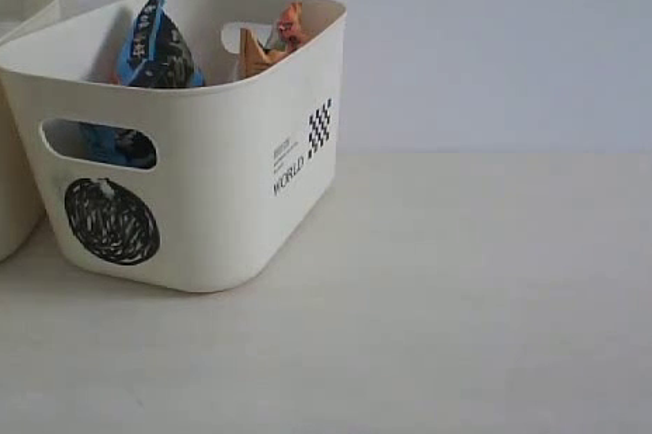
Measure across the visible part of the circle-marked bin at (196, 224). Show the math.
Real span ≈ 23.0 cm
Edges: (24, 143), (335, 143)
Span in the image = 335 − 24 = 311 px
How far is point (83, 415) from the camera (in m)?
0.376
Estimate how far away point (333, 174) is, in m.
0.593
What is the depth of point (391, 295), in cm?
46.8
